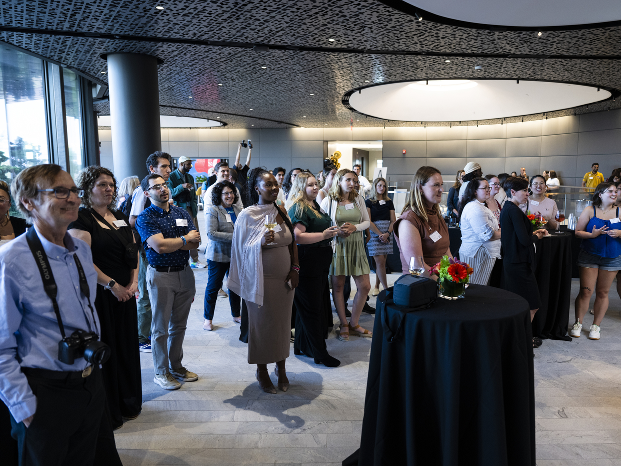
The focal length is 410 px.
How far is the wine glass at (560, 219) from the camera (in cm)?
471.1
